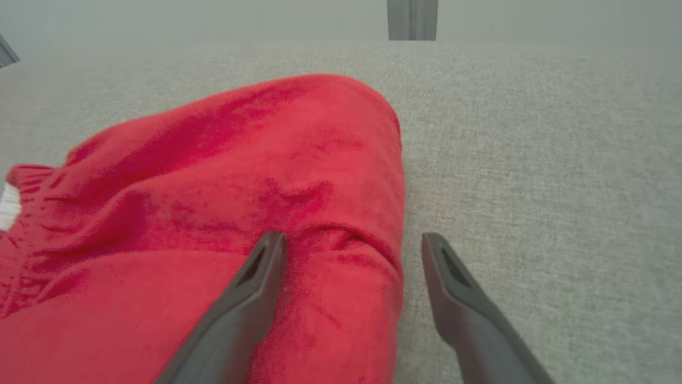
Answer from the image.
Query: What depth would a depth sensor at the camera report for point 503,337? Report lengths in mm.
Result: 68mm
Query: What depth would a depth sensor at the camera report for point 511,134? Report lengths in mm.
Result: 172mm
Query: What depth would a depth sensor at the camera report for the red cloth at 208,242? Report lengths in mm.
Result: 111mm
Query: What depth would a depth sensor at the camera report for point 416,132? Report lengths in mm.
Result: 182mm
Query: What depth would a depth sensor at the camera report for point 641,82? Report lengths in mm.
Result: 194mm
Query: What depth would a depth sensor at the camera report for point 103,64? Report lengths in mm.
Result: 329mm
Query: What's the depth to point 201,221? Report lengths in mm.
Result: 109mm
